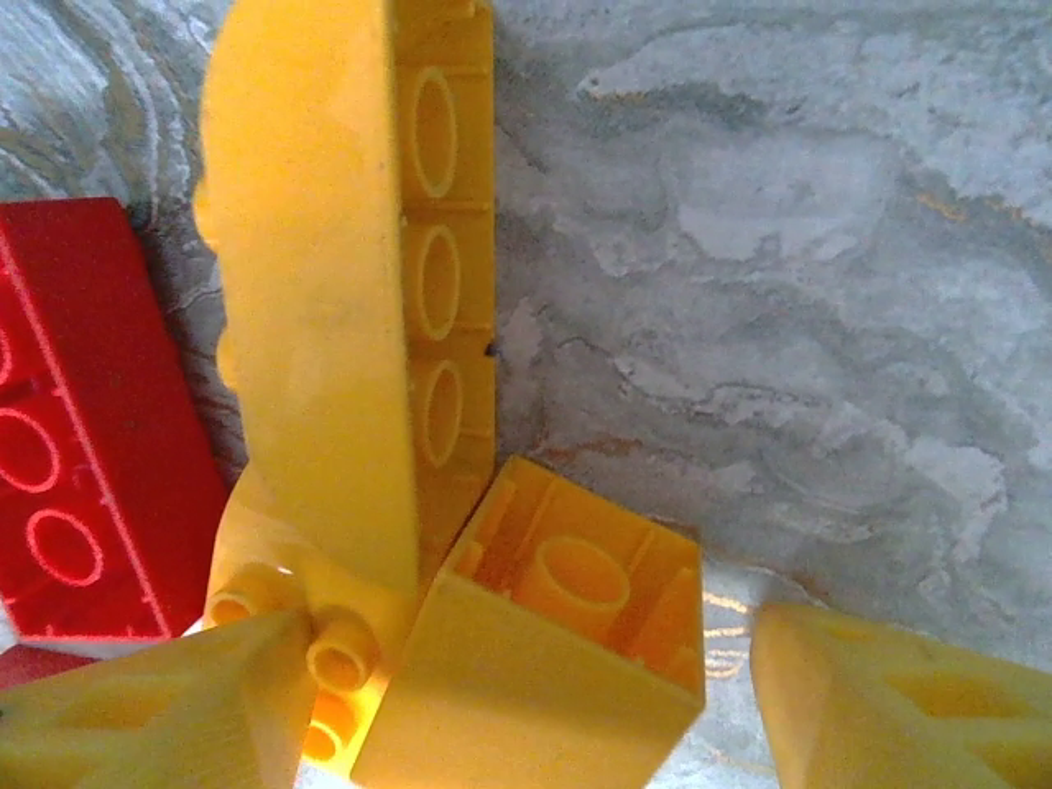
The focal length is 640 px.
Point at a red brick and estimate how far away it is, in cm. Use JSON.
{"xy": [83, 434], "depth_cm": 8.5}
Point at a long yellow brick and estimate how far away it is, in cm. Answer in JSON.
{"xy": [347, 296], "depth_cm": 6.0}
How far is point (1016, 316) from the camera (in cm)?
7.6
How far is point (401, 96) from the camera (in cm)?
6.0
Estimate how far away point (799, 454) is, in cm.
8.7
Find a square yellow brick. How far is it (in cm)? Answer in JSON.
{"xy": [543, 659], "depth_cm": 7.0}
